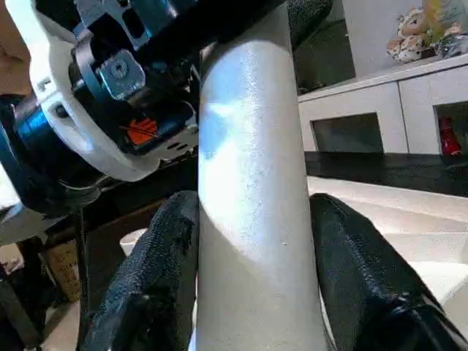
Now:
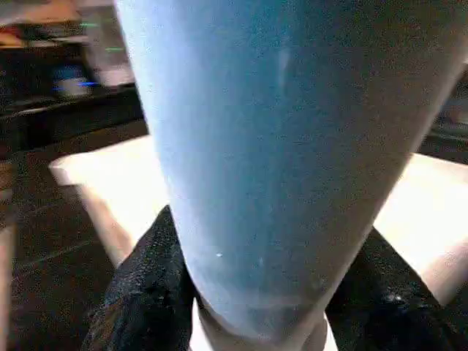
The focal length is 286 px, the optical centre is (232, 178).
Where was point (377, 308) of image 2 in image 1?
on the gripper
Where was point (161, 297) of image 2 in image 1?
on the gripper
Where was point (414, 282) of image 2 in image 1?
on the gripper
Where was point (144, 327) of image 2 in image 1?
on the gripper
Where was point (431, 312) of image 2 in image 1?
on the gripper
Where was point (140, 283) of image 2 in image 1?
on the gripper
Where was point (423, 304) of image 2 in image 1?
on the gripper
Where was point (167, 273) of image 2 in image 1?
on the gripper
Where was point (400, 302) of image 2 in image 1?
on the gripper
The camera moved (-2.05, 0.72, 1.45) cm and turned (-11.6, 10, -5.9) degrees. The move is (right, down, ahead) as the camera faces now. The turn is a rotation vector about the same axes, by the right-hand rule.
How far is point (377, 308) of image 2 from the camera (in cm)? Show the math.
Same point in image 1: it moves with the camera, so can't triangulate
Depth: about 7.0 cm
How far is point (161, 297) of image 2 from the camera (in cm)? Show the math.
Same point in image 1: it moves with the camera, so can't triangulate
Depth: about 7.0 cm
